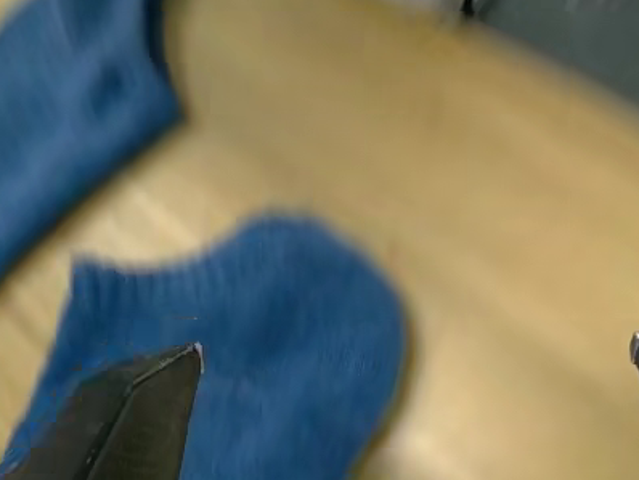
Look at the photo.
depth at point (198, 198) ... 196 millimeters
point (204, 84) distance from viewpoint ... 213 millimeters
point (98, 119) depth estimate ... 210 millimeters
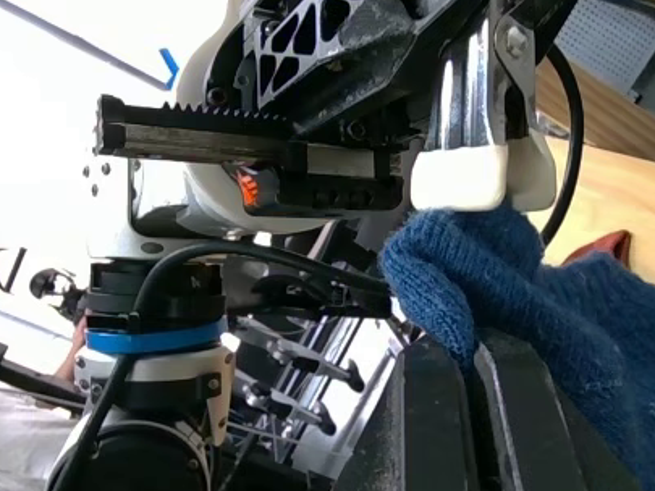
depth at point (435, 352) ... 82 millimeters
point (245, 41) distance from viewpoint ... 171 millimeters
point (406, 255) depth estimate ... 99 millimeters
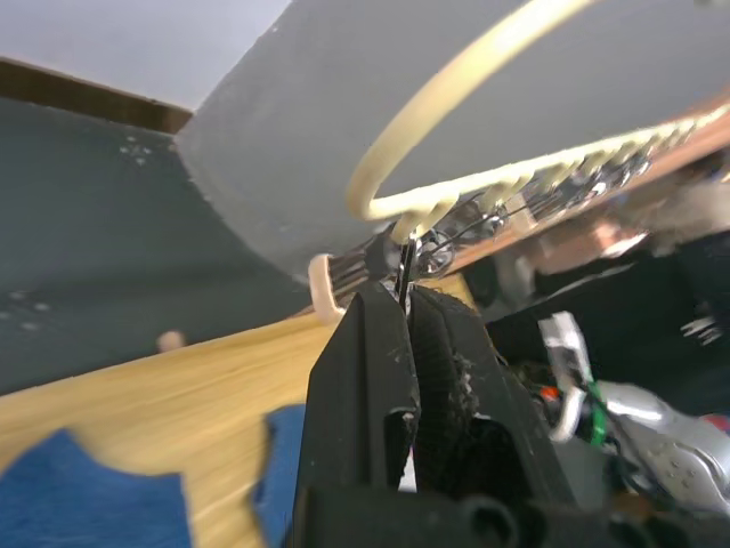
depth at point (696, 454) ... 366 millimeters
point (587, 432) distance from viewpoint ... 409 millimeters
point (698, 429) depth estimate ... 385 millimeters
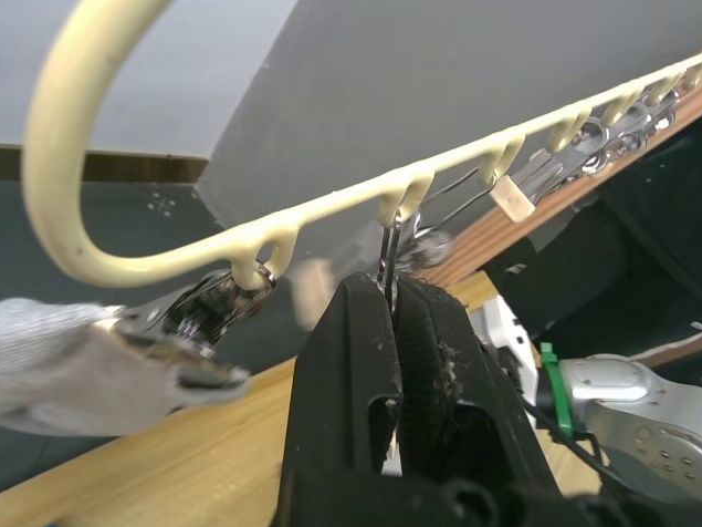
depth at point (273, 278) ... 94 millimeters
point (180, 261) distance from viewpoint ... 83 millimeters
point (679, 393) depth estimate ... 313 millimeters
